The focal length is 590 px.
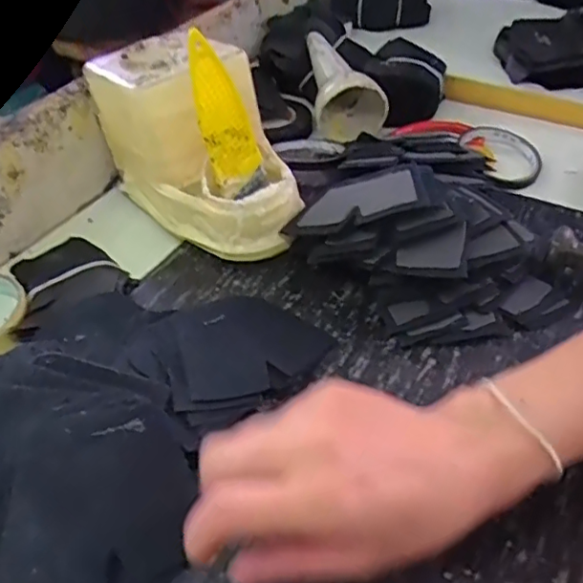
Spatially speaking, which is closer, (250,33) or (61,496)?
(61,496)

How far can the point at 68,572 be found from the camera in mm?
269

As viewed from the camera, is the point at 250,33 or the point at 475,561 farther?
the point at 250,33

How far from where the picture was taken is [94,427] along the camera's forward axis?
29.6cm

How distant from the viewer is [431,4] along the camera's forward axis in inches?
27.47

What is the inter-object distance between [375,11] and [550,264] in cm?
43.2

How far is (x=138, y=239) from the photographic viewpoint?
48.9 centimetres

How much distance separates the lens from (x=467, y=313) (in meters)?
0.387

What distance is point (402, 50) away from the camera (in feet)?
1.997

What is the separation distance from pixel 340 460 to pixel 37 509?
15.1 cm

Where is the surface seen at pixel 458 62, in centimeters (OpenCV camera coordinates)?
(20.6, -28.3, 72.1)

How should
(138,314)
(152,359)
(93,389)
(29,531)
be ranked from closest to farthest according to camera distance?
(29,531)
(93,389)
(152,359)
(138,314)

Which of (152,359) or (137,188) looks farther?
(137,188)

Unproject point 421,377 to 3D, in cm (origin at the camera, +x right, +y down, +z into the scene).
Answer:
(8.1, 5.4, 36.4)

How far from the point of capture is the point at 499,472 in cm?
24.9

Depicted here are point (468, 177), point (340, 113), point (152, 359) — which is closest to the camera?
point (152, 359)

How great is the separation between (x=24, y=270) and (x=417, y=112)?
399 millimetres

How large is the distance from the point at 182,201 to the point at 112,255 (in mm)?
87

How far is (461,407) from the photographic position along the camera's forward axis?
10.71 inches

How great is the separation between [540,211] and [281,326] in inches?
9.46

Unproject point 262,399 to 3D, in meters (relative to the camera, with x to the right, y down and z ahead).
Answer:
(-0.017, 0.065, 0.352)

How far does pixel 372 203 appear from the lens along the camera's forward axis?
41.8 centimetres

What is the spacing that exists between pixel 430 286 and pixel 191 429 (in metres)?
0.175
